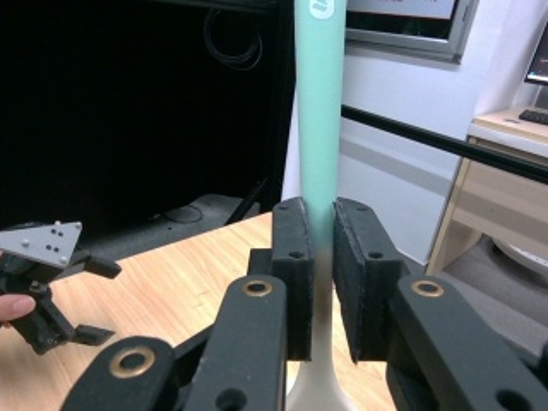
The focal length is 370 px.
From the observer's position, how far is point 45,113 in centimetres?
130.2

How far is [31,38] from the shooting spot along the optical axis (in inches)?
46.70

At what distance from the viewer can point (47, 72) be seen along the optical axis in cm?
125.1

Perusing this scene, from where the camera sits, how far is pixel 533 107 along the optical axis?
5.279 feet

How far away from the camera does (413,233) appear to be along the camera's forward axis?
1646 millimetres

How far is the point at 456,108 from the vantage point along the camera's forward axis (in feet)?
4.46

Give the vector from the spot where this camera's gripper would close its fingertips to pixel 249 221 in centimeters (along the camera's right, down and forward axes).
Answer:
(-6.4, 2.8, 68.0)

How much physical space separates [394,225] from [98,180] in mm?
1298

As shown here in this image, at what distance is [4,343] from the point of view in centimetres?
46.4

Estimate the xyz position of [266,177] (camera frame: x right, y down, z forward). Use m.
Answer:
(-0.035, -0.135, 1.793)

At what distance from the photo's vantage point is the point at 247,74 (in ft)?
5.78

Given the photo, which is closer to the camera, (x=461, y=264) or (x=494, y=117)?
(x=494, y=117)

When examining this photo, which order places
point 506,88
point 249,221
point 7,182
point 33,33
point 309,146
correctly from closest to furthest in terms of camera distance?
1. point 309,146
2. point 249,221
3. point 33,33
4. point 7,182
5. point 506,88

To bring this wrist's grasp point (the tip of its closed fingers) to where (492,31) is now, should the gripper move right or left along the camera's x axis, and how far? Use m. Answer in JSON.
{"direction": "right", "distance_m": 0.716}

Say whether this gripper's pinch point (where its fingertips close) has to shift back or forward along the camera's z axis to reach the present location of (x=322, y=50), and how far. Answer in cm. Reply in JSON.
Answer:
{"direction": "back", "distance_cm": 3.0}

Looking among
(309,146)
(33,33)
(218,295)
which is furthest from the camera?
(33,33)

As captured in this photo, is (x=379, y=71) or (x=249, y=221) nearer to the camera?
(x=249, y=221)

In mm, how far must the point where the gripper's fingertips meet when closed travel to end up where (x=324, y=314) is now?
29

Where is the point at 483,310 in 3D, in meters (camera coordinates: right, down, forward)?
(0.878, 0.441, 1.518)

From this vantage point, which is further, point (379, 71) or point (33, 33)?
point (379, 71)

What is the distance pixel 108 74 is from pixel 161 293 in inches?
43.44

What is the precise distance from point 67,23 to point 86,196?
63.7 centimetres

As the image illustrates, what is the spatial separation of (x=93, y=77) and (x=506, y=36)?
144.4 centimetres

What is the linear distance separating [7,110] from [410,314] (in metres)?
1.50

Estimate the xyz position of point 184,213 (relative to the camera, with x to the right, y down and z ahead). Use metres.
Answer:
(-0.464, 0.040, 1.954)

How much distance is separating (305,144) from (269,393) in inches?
2.37

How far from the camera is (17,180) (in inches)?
52.68
